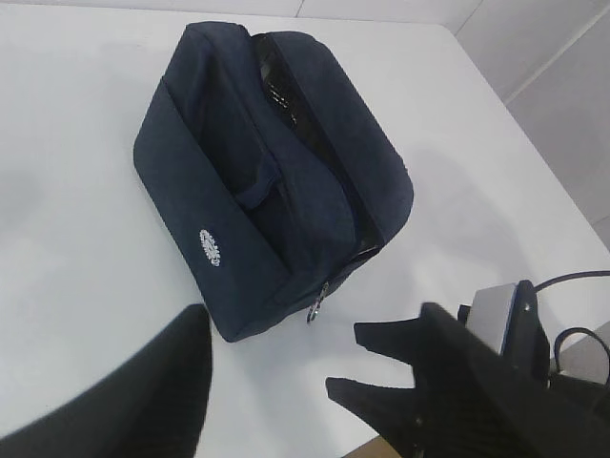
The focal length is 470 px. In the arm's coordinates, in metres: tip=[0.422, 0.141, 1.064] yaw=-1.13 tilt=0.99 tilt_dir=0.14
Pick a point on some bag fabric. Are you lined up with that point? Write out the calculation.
Bag fabric: at (274, 176)
Going straight down, the gripper lands at: (144, 448)
Offset right in the picture ≈ 0.030 m
Offset up in the picture ≈ 0.143 m
Picture right, in the arm's axes = (cos(yaw), sin(yaw)) = (cos(-1.13), sin(-1.13)) = (0.427, -0.904)
Picture up, in the arm's axes = (-sin(yaw), cos(yaw)) = (0.904, 0.427)
Move = offset right × picture right + offset up × picture up = 0.030 × (0.427, -0.904) + 0.143 × (0.904, 0.427) = (0.142, 0.034) m
New position = tip + move = (0.422, 0.141) + (0.142, 0.034) = (0.564, 0.175) m
Distance to move = √(0.142² + 0.034²) = 0.146 m
Lined up (within 0.02 m)? 0.146 ≥ 0.02, so no
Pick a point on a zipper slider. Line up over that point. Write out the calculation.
Zipper slider: at (315, 309)
Going straight down, the gripper lands at: (144, 448)
Offset right in the picture ≈ 0.126 m
Offset up in the picture ≈ 0.116 m
Picture right, in the arm's axes = (cos(yaw), sin(yaw)) = (cos(-1.13), sin(-1.13)) = (0.427, -0.904)
Picture up, in the arm's axes = (-sin(yaw), cos(yaw)) = (0.904, 0.427)
Move = offset right × picture right + offset up × picture up = 0.126 × (0.427, -0.904) + 0.116 × (0.904, 0.427) = (0.159, -0.064) m
New position = tip + move = (0.422, 0.141) + (0.159, -0.064) = (0.581, 0.077) m
Distance to move = √(0.159² + (-0.064)²) = 0.171 m
Lined up before the move (within 0.02 m)? 0.171 ≥ 0.02, so no
